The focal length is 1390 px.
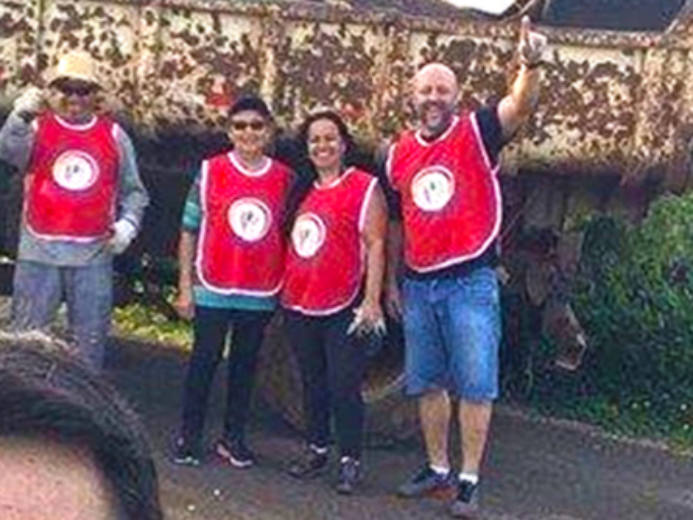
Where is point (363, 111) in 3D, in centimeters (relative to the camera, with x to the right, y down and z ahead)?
(7, -64, 613)

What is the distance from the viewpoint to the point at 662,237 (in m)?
8.73

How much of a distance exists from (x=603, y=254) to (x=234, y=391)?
9.87ft

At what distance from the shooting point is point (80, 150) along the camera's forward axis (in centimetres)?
572

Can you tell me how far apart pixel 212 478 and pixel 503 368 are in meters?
2.65

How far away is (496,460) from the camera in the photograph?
6547 mm

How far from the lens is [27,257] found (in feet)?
19.1

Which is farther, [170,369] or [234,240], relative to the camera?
[170,369]

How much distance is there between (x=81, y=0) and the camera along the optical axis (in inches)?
246

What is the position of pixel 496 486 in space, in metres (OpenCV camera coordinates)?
(0.65, 0.99, 6.09)

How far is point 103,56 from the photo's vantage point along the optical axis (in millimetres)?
6283

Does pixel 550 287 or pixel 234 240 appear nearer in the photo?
pixel 234 240

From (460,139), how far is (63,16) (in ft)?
6.63

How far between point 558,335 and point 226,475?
225 centimetres

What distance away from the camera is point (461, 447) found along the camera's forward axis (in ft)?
18.2

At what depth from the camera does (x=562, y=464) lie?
662 cm

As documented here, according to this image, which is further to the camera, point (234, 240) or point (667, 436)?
point (667, 436)

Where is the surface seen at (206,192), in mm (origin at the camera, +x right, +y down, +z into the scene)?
(-577, -277, 5716)

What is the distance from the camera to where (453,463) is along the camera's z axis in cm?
644

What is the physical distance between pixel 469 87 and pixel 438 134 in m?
0.64

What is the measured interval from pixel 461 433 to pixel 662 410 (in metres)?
2.73
